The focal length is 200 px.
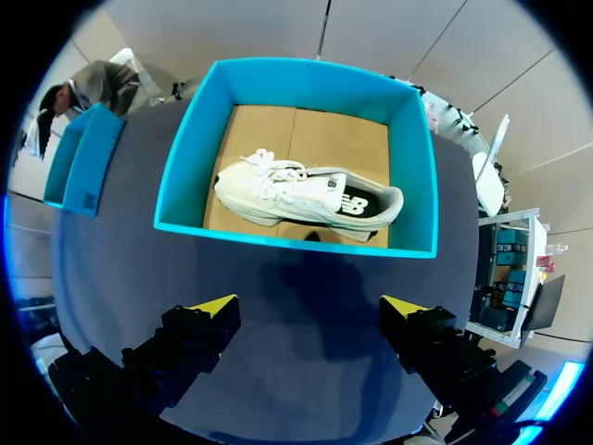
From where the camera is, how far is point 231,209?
0.963 ft

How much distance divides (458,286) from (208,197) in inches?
23.67

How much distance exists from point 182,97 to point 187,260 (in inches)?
65.28

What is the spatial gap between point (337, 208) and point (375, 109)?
10.53 inches

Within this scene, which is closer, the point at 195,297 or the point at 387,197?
the point at 387,197

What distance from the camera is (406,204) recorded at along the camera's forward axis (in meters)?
0.306

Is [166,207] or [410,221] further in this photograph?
[410,221]

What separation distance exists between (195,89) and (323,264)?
5.835 feet

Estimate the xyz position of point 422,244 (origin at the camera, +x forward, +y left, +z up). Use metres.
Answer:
(0.251, -0.164, -0.024)

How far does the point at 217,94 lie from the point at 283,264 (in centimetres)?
33.9

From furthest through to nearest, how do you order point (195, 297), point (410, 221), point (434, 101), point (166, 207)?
point (434, 101) > point (195, 297) > point (410, 221) > point (166, 207)

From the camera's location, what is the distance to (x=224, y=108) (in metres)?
0.314

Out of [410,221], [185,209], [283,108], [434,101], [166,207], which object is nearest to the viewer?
[166,207]

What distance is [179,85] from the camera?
1.120 m

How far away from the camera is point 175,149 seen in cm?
20.2

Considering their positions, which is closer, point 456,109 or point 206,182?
point 206,182

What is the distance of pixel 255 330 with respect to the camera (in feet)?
1.054

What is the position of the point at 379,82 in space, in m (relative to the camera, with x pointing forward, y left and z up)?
(0.257, -0.123, 0.257)

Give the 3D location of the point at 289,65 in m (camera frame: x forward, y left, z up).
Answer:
(0.244, 0.034, 0.275)

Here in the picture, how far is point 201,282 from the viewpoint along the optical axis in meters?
0.321

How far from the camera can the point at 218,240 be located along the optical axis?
33.2 centimetres

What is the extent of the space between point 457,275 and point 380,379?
0.312 m

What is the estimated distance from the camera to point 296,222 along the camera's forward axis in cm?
34.5
